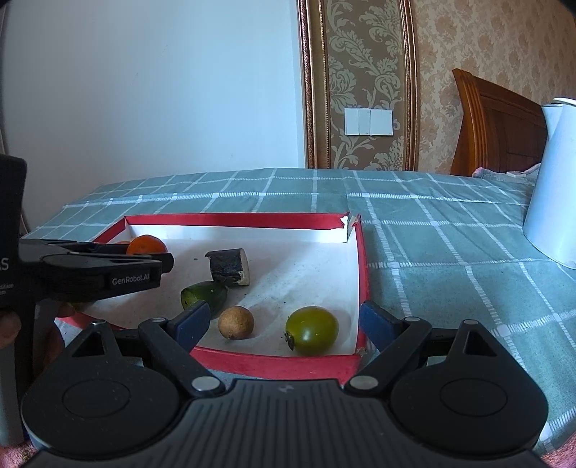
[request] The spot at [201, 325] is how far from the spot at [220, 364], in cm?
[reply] 6.1 cm
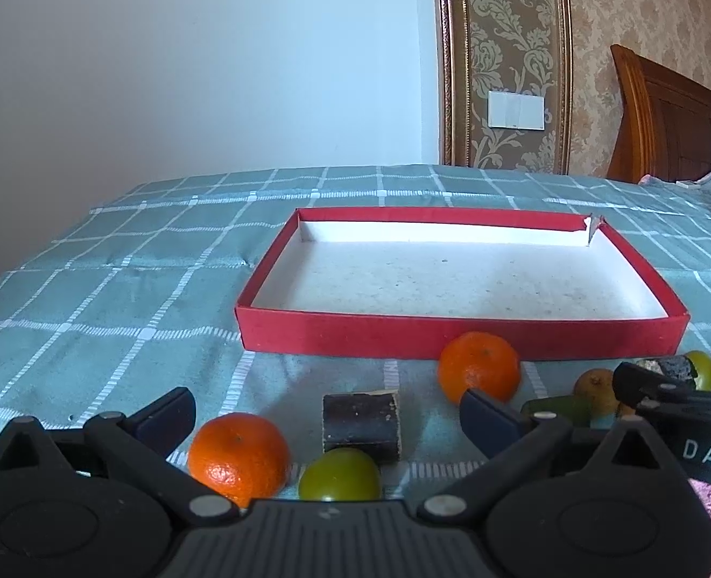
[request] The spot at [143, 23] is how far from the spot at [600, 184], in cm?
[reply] 100.0 cm
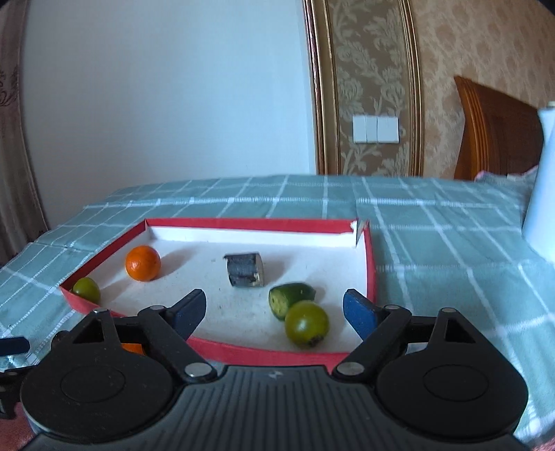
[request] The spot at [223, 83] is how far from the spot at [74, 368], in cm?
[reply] 90.3 cm
